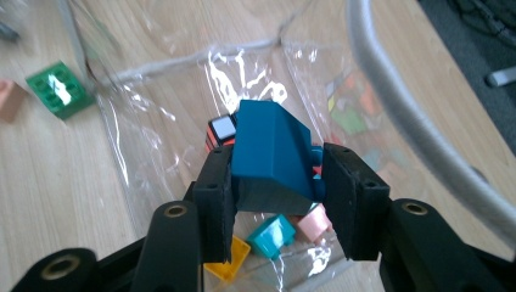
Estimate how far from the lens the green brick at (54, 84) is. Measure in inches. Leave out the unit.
8.5

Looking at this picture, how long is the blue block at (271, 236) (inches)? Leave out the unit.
1.4

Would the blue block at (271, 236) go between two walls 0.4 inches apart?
No

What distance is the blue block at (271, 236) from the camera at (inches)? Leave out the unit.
8.1

